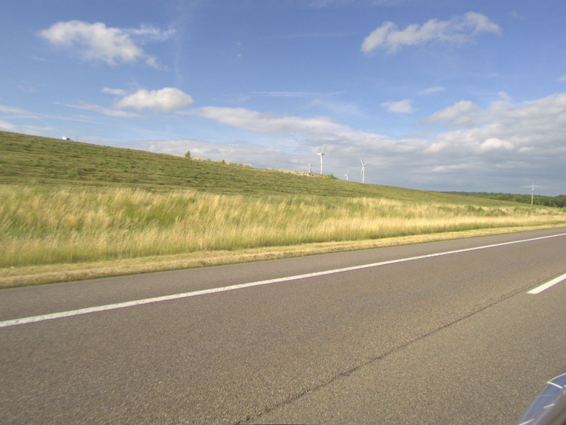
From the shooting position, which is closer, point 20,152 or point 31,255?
point 31,255

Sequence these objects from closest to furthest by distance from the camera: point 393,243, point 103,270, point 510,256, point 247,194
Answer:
point 103,270
point 510,256
point 393,243
point 247,194

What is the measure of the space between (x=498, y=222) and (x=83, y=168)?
41943mm

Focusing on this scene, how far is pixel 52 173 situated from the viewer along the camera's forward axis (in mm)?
31701

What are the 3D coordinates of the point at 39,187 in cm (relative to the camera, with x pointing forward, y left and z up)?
(2519, 1772, 174)

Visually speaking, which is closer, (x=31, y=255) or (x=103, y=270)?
(x=103, y=270)

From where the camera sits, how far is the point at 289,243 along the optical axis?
16.0 m

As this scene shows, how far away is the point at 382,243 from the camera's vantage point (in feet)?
51.9

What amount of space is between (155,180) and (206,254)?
95.6 ft

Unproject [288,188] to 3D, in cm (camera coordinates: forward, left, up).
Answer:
(5463, -89, 353)

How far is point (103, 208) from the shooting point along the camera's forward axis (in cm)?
1855

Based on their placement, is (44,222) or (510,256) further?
(44,222)

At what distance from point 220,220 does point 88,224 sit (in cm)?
665

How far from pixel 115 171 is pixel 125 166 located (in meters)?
4.43

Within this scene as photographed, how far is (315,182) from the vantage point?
244ft

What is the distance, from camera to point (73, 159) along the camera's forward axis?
42.7 meters

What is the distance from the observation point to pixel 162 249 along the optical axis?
12306 mm

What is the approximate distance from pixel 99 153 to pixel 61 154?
27.1 ft

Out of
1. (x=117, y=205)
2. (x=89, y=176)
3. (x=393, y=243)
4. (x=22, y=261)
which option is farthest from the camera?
(x=89, y=176)

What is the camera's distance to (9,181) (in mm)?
25752

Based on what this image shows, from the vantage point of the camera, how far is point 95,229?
16392 millimetres

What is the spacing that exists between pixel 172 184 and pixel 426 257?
3145 centimetres

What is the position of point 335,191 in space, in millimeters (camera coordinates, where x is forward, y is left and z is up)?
(63308, -9409, 3582)
